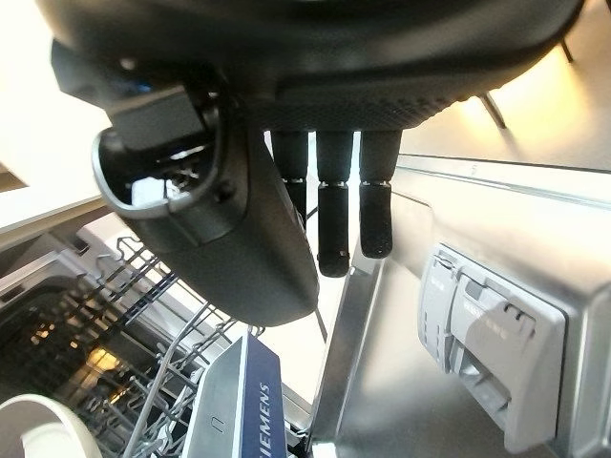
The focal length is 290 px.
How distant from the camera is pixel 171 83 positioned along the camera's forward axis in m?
0.04

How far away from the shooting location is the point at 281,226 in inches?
2.67

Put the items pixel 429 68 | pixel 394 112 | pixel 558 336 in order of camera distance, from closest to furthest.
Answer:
1. pixel 429 68
2. pixel 394 112
3. pixel 558 336

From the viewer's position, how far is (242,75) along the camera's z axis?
0.158 feet

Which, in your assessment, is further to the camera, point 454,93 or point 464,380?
point 464,380

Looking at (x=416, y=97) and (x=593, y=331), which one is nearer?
(x=416, y=97)

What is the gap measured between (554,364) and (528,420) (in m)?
0.03

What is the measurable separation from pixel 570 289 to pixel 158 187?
18.8 cm

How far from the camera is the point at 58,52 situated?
0.04 m

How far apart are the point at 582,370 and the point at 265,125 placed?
0.551ft

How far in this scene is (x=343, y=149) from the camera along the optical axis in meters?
0.11

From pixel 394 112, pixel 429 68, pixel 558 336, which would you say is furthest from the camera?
pixel 558 336

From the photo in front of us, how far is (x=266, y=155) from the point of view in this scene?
0.208ft

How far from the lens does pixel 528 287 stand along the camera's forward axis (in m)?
0.14

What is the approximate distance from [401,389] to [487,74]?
0.864 feet

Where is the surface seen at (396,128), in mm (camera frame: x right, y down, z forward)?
(29, -35, 92)

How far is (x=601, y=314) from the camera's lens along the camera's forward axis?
0.13 metres

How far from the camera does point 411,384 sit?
24.0cm

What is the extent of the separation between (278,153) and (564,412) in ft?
0.57

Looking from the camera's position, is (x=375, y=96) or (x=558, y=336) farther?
(x=558, y=336)

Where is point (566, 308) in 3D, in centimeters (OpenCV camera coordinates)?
(12.6, 3.4, 13.8)

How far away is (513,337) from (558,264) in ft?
0.18

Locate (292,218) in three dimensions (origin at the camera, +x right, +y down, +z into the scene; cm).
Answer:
(-0.3, -0.5, 7.3)
